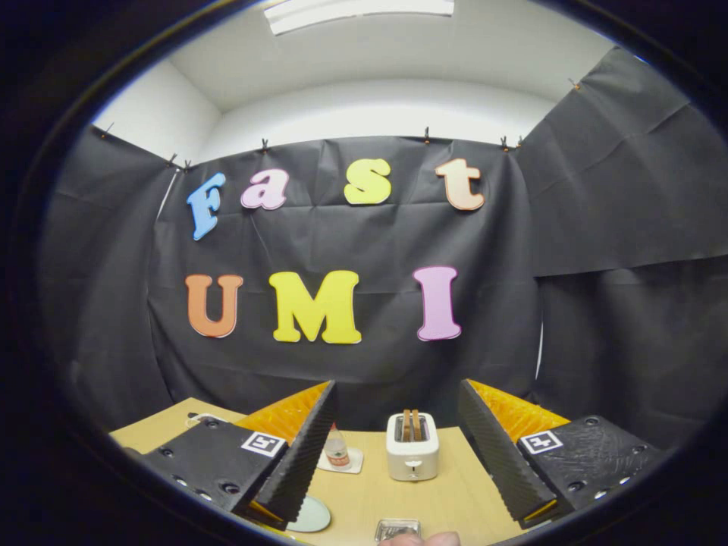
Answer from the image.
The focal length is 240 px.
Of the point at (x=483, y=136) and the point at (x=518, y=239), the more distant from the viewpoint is the point at (x=483, y=136).
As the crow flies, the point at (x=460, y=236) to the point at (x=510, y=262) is 8.6 inches.
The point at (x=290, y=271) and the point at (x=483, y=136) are 44.9 inches apart.
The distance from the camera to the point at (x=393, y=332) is 32.0 inches.
